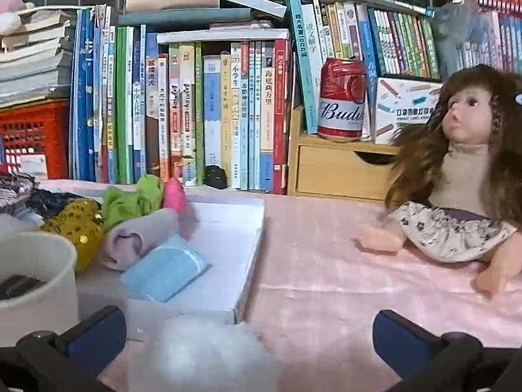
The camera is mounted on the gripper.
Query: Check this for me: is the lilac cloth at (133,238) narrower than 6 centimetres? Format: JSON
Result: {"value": true}
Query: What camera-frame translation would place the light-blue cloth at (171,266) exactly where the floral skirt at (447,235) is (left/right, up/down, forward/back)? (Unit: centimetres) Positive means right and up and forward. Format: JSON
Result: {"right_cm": 27.0, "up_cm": 2.0, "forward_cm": 6.2}
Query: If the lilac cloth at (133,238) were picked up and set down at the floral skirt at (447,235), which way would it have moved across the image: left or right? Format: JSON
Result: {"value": "right"}
